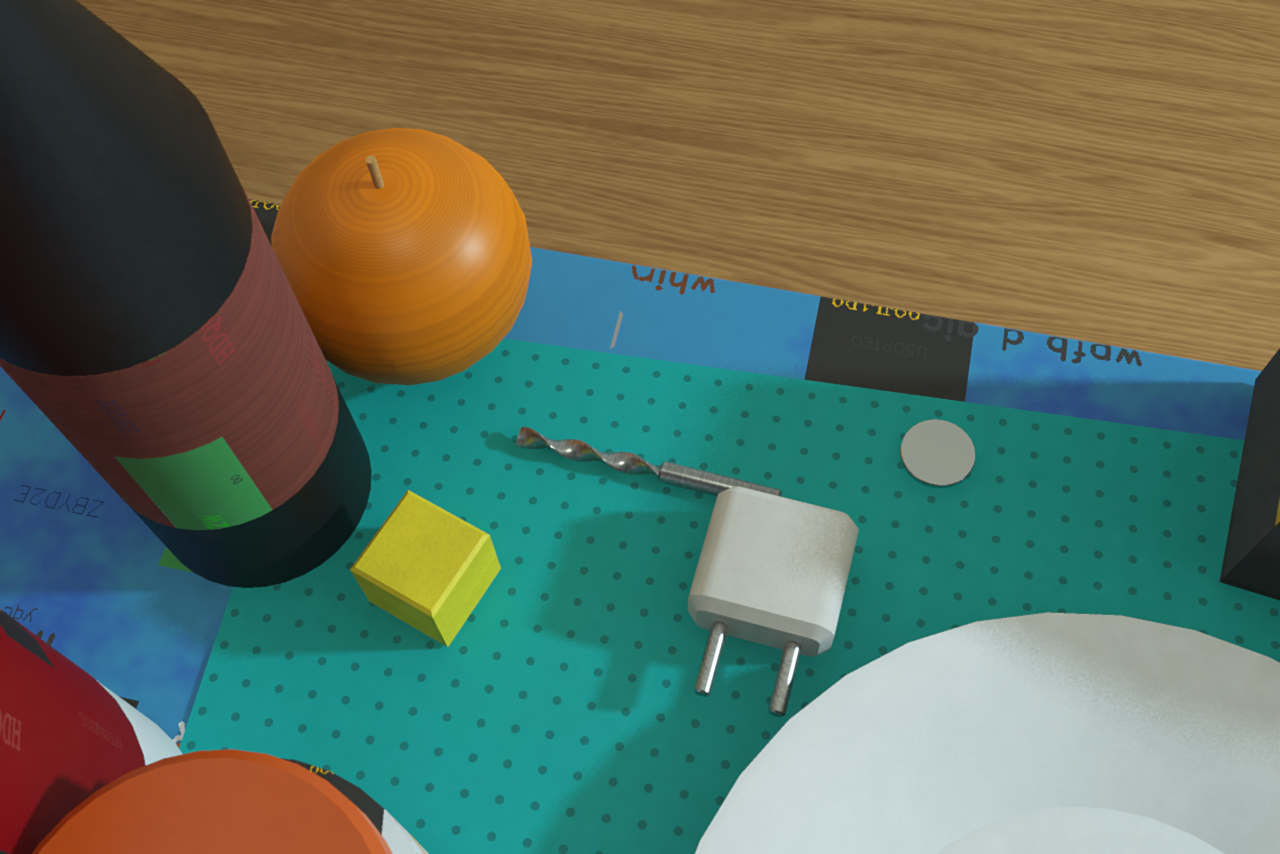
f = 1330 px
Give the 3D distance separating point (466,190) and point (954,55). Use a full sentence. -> The vector from point (466,190) to point (954,55) has a length of 1.416 m.
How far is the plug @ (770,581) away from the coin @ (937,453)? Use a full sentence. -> The segment joining the plug @ (770,581) and the coin @ (937,453) has a length of 0.068 m.
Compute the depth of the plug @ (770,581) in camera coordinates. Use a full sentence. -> The distance between the camera and the plug @ (770,581) comes out to 0.332 m.
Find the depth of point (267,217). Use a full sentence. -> The distance between the camera and point (267,217) comes out to 0.414 m.
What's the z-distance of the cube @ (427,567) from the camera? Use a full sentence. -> From the viewpoint of this photo, the cube @ (427,567) is 0.330 m away.
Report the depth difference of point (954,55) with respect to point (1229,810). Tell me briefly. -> The extra depth of point (954,55) over point (1229,810) is 1.316 m.
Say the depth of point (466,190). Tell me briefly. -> Looking through the camera, point (466,190) is about 0.342 m away.
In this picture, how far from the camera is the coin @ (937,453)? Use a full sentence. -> The z-distance from the camera to the coin @ (937,453) is 0.366 m.
